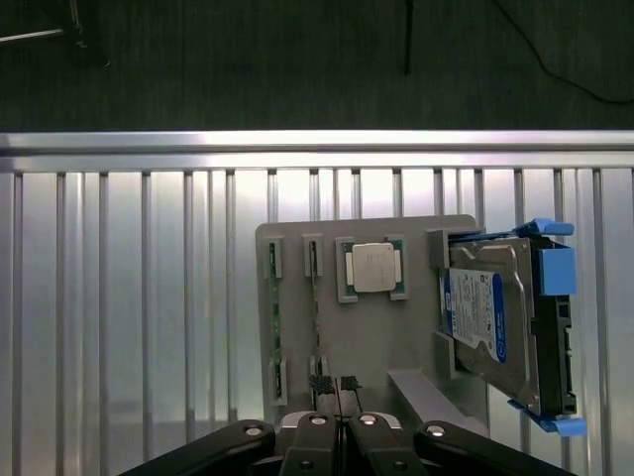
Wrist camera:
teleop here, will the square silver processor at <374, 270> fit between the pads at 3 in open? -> Yep.
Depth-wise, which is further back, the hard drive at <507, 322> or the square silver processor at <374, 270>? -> I'd go with the square silver processor.
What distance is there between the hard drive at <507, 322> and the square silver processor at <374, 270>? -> The distance is about 12.8 cm.
